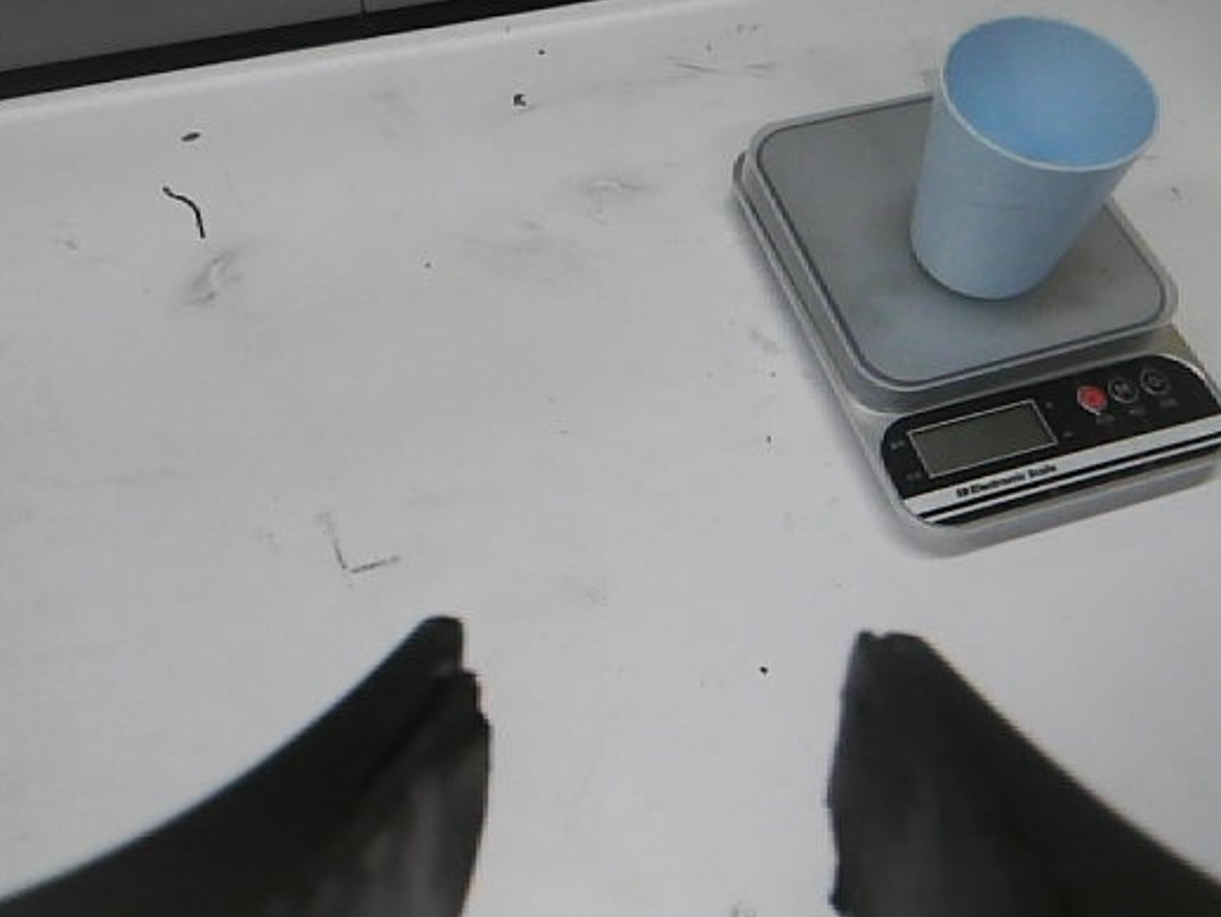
If I add a logo on one half, which half makes it overlap the cup at (1045, 114), left or right? Answer: right
Is the silver digital scale at (1054, 404)'s pixel x-coordinate less than half the image width? Answer: no
